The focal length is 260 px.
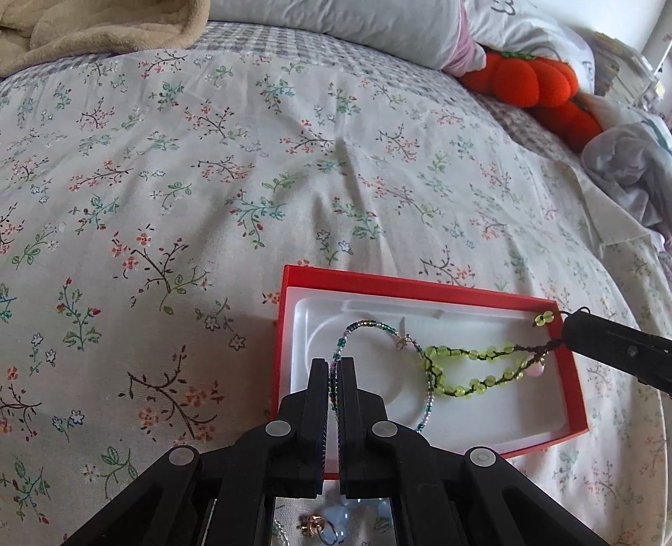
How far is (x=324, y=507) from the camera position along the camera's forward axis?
0.134m

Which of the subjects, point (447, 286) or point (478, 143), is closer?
point (447, 286)

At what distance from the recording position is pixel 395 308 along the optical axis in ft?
0.525

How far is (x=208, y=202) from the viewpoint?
21.6cm

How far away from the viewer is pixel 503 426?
13.9cm

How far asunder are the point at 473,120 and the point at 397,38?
11.19 inches

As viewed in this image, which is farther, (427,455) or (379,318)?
(379,318)

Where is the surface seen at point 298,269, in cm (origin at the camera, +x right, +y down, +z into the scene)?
(-1.8, -0.6, 14.1)

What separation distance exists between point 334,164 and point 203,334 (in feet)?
0.691

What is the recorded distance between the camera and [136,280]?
16.6 centimetres

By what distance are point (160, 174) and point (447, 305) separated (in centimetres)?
24.6

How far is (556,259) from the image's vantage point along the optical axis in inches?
11.96

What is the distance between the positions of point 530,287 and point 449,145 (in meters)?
0.218

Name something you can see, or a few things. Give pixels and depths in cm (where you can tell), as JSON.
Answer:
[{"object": "yellow-green bead bracelet", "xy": [474, 368]}, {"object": "red box", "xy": [420, 289], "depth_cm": 15.7}, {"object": "multicoloured seed-bead bracelet", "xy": [370, 324]}]

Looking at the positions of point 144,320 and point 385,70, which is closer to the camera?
point 144,320

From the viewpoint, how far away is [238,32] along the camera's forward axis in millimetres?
388

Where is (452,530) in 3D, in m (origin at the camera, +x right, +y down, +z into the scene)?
(0.023, 0.050, 0.044)

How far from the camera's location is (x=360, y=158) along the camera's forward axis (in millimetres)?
305
